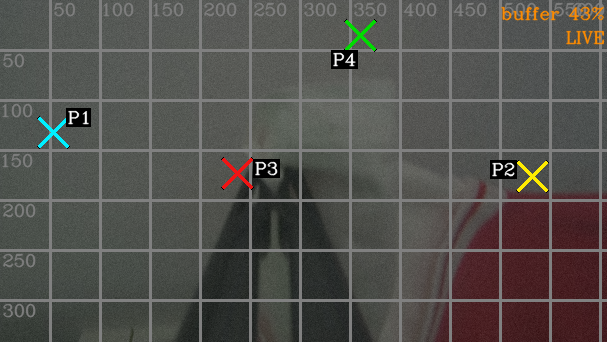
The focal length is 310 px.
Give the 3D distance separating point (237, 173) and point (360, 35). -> 261 mm.
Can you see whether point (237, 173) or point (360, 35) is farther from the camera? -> Point (237, 173).
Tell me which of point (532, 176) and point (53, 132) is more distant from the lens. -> Point (532, 176).
